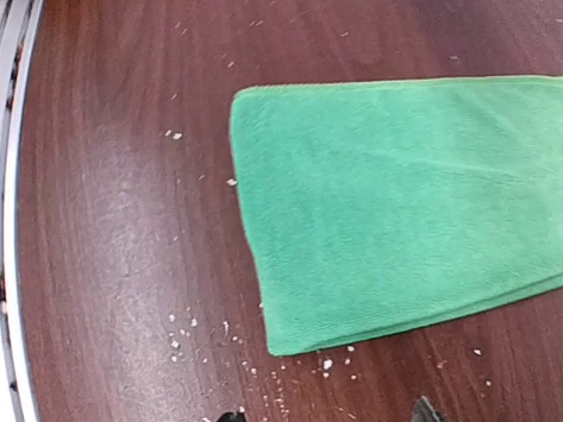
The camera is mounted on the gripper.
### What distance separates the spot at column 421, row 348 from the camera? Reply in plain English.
The z-distance from the camera to the spot at column 421, row 348 is 0.212 metres.

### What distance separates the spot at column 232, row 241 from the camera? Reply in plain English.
The z-distance from the camera to the spot at column 232, row 241 is 0.233 metres.

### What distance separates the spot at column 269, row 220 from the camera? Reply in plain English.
The z-distance from the camera to the spot at column 269, row 220 is 0.226 metres.

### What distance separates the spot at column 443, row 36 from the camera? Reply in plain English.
The z-distance from the camera to the spot at column 443, row 36 is 0.282 metres.

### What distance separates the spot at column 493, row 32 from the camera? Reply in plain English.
The z-distance from the camera to the spot at column 493, row 32 is 0.285 metres.

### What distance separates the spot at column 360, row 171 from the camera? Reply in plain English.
The z-distance from the camera to the spot at column 360, row 171 is 0.232 metres.

